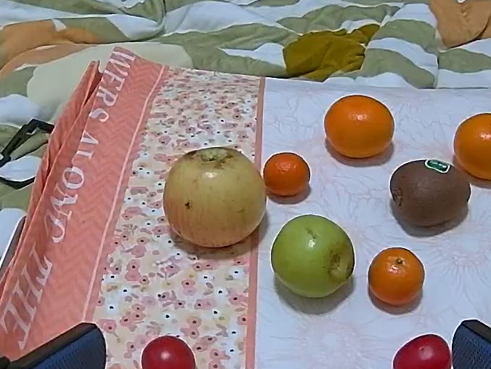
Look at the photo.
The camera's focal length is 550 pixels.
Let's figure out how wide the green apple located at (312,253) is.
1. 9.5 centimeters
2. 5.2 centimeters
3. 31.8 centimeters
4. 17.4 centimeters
2. 5.2 centimeters
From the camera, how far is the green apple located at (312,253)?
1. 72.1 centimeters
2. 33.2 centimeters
2. 33.2 centimeters
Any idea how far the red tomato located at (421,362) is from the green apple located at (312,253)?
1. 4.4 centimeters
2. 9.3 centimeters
2. 9.3 centimeters
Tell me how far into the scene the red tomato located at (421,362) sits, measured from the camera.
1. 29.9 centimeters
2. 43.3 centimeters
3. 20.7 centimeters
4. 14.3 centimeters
1. 29.9 centimeters
